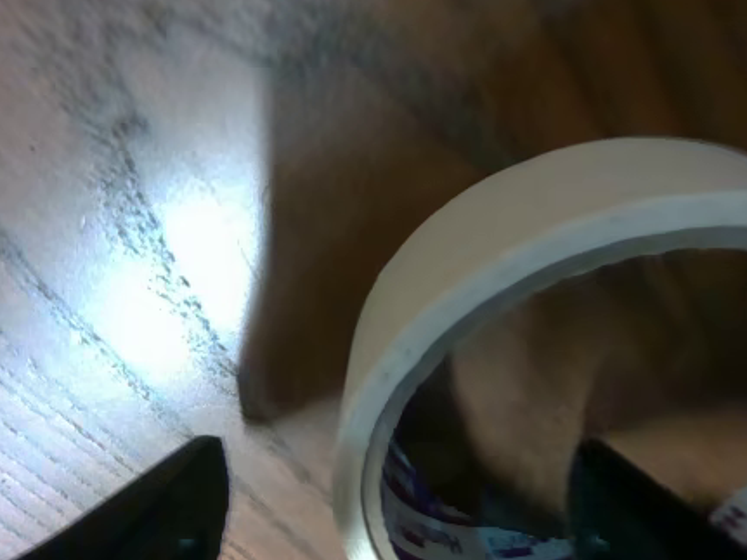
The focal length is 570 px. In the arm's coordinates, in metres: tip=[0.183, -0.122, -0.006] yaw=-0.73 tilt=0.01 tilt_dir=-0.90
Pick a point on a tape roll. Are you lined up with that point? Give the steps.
Tape roll: pixel (605, 201)
Going straight down, the gripper lands at: (387, 468)
Offset right in the image ≈ 0.022 m
Offset up in the image ≈ 0.053 m
Image right, in the arm's axes = (cos(yaw), sin(yaw)) = (cos(-0.73), sin(-0.73)) = (0.745, -0.667)
Image up, in the arm's axes = (-sin(yaw), cos(yaw)) = (0.667, 0.745)
Move = offset right * image right + offset up * image up = 0.022 * (0.745, -0.667) + 0.053 * (0.667, 0.745) = (0.052, 0.025) m
Target = tip + move = (0.183, -0.122) + (0.052, 0.025) = (0.235, -0.097) m
Length of the move = sqrt(0.052^2 + 0.025^2) = 0.058 m
Lined up (within 0.02 m)? 0.058 >= 0.02, so no
